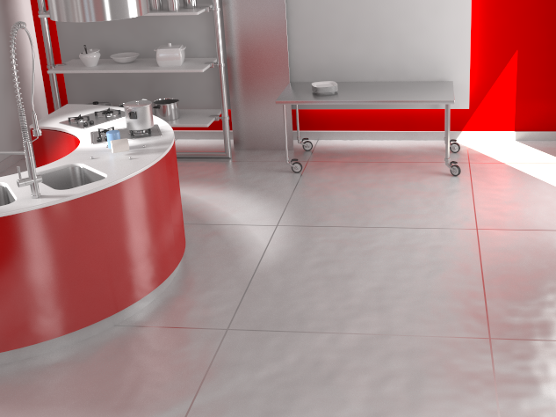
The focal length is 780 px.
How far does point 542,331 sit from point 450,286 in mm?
714

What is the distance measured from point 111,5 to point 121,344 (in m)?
2.11

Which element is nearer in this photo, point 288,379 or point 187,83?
point 288,379

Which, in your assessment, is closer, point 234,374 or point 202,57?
point 234,374

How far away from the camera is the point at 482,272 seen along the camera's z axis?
504 centimetres

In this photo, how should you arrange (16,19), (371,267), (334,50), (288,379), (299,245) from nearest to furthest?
(288,379), (371,267), (299,245), (334,50), (16,19)

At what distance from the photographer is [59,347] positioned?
4545 millimetres

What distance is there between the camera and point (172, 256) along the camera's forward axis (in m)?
5.11

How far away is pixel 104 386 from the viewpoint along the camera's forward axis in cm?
417

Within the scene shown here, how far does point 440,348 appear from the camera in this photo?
4.25 m

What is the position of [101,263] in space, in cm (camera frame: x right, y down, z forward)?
(-99, 31, 452)

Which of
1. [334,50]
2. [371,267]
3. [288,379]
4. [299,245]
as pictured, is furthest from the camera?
[334,50]

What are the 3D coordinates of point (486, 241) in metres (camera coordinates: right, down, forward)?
(1.48, 0.24, 5.46)

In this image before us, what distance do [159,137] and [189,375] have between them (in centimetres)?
172

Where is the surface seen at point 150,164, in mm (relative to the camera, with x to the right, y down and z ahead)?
(-759, -268, 4733)

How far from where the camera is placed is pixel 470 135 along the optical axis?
7.62 meters

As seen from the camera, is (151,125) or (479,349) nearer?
(479,349)

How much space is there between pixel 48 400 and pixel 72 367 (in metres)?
0.29

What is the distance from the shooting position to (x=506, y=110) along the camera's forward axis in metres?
7.47

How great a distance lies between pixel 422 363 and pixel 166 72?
399 cm

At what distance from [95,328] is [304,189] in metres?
2.52

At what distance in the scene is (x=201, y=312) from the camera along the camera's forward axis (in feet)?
15.8

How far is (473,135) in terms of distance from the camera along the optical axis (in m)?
7.61
